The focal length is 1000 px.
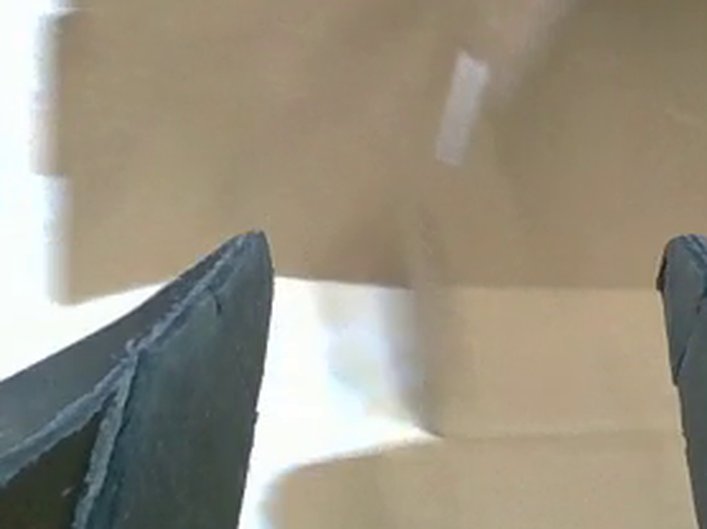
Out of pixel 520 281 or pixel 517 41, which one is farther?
pixel 520 281

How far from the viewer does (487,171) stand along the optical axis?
33.9 centimetres

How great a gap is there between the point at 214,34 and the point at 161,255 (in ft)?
0.288

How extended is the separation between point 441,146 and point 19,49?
18.1 cm

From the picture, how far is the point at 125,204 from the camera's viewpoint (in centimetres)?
32.5

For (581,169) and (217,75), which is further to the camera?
(581,169)

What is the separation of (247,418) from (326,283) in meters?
0.226

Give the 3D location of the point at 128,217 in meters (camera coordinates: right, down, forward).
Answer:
(-0.071, -0.016, 0.329)

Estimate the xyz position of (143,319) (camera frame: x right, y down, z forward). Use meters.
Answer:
(-0.023, 0.006, 0.116)

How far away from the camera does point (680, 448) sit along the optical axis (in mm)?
354

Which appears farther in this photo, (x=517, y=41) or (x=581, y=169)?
(x=581, y=169)

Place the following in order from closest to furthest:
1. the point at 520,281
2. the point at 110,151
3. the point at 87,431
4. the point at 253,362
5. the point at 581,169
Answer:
the point at 87,431
the point at 253,362
the point at 110,151
the point at 581,169
the point at 520,281

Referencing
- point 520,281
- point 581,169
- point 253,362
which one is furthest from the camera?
point 520,281

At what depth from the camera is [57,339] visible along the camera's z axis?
0.338 metres

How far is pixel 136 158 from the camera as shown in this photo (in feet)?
1.027

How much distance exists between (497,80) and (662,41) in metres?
0.054

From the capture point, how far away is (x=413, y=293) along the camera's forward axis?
0.370 meters

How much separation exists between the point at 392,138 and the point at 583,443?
125mm

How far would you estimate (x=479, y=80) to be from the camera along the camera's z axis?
0.310m

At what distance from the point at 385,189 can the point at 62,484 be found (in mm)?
267

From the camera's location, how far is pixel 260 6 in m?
0.282

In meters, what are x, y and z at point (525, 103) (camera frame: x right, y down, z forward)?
(0.056, -0.052, 0.317)

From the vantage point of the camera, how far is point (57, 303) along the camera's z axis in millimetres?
344
